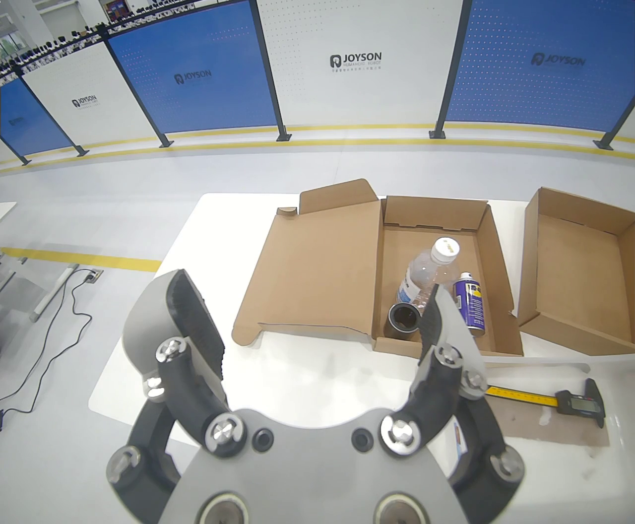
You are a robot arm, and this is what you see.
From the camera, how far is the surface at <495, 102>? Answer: 1.85 metres.
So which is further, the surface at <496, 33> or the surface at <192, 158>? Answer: The surface at <192, 158>.
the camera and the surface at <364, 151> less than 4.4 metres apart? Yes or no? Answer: Yes.
